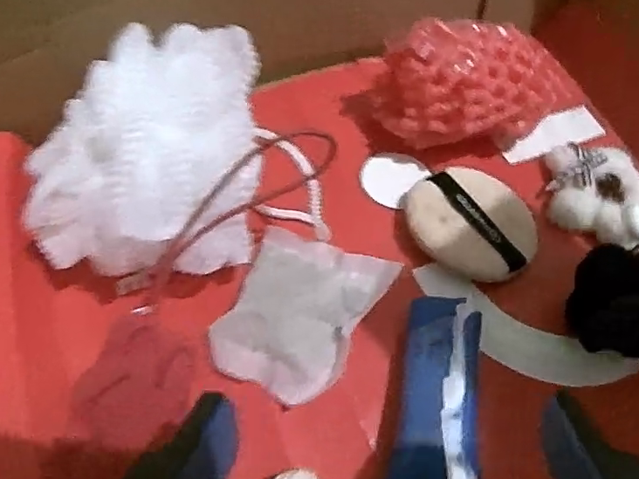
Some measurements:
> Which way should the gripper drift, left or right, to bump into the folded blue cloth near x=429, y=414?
right
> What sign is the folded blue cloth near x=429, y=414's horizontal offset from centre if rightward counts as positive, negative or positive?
positive
